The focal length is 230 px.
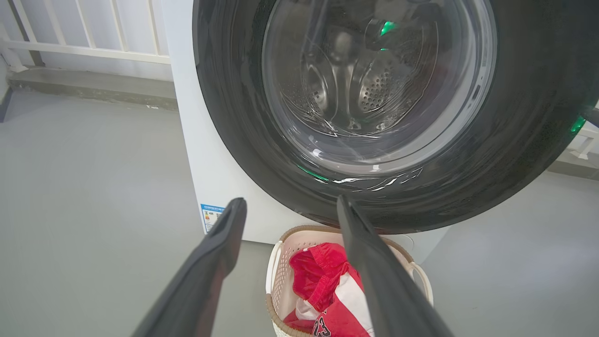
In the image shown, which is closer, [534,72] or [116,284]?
[534,72]

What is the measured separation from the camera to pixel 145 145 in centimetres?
91.5

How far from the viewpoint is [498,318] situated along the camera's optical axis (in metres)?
0.515

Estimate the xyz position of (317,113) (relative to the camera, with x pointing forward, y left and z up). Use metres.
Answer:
(0.433, -0.038, 0.093)

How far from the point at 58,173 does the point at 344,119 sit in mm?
965

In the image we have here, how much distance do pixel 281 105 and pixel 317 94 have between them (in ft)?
0.227

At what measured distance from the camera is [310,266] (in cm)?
49.5

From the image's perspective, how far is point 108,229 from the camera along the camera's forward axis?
0.608 meters

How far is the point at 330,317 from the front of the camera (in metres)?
0.358

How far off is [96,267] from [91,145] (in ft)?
1.935

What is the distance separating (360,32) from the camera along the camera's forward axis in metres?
0.352

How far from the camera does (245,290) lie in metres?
0.516

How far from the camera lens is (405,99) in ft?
1.313

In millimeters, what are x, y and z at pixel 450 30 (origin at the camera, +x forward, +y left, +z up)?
(322, -224, 193)

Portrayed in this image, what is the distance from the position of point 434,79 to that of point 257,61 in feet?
0.955

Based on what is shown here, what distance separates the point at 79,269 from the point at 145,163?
0.419 m

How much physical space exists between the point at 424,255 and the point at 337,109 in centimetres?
43.6

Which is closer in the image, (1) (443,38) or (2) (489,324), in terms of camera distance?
(1) (443,38)

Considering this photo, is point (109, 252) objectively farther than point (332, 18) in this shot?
Yes

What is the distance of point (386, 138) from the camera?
0.431 m

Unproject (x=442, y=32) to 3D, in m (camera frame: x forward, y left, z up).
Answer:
(0.329, -0.215, 0.192)
